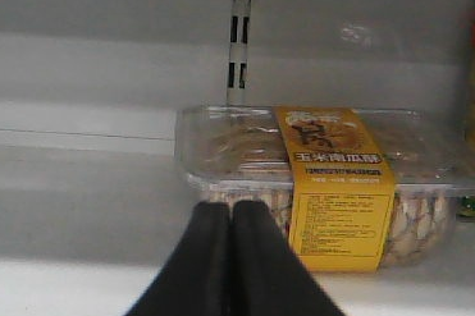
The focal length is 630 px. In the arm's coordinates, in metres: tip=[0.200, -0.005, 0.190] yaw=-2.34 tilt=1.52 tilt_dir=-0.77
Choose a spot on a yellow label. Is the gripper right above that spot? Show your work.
Yellow label: at (333, 188)
Spot straight below the gripper: below the picture
Error right in the picture ≈ 0.085 m
Error up in the picture ≈ 0.282 m
Picture right, in the arm's axes = (cos(yaw), sin(yaw)) = (cos(-2.34), sin(-2.34)) = (-0.696, -0.718)
Picture up, in the arm's axes = (-sin(yaw), cos(yaw)) = (0.718, -0.696)
Move = error right · picture right + error up · picture up = 0.085 · (-0.696, -0.718) + 0.282 · (0.718, -0.696) = (0.143, -0.257) m
Target = tip + move = (0.200, -0.005) + (0.143, -0.257) = (0.343, -0.262) m
Length of the move = √(0.143² + (-0.257)²) = 0.294 m
Lined up (within 0.02 m)? 0.294 ≥ 0.02, so no
